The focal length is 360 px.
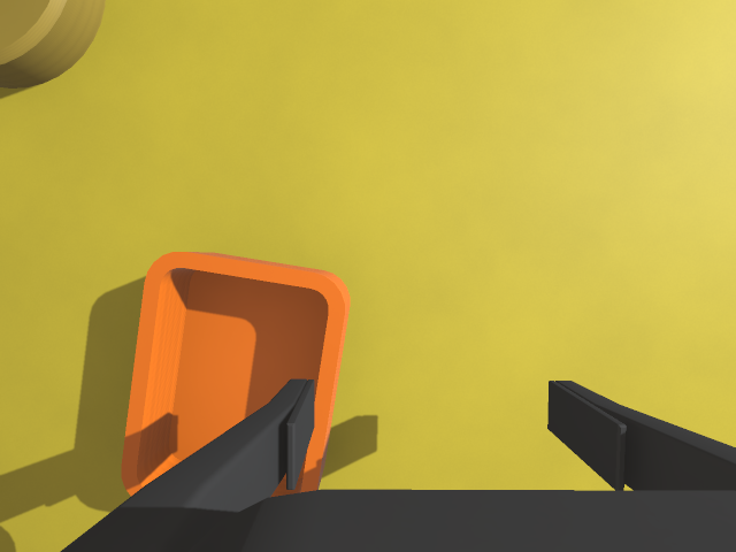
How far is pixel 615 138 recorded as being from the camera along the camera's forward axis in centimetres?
15.9

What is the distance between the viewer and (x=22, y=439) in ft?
0.571

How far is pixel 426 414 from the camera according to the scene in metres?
0.168

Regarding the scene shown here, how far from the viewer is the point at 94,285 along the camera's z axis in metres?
0.169

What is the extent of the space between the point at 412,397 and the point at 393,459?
3.1cm

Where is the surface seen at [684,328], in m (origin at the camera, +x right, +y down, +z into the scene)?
(0.144, 0.024, 0.162)

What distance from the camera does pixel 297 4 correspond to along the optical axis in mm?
160

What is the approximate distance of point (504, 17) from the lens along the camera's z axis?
6.20 inches

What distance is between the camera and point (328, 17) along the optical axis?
0.160 metres

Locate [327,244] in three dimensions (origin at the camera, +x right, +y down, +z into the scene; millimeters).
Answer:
(-19, -15, 165)

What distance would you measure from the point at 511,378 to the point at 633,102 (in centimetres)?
13.4

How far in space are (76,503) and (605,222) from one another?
284 millimetres

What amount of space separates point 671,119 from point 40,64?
0.908ft

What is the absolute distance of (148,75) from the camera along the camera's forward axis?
16.3 centimetres

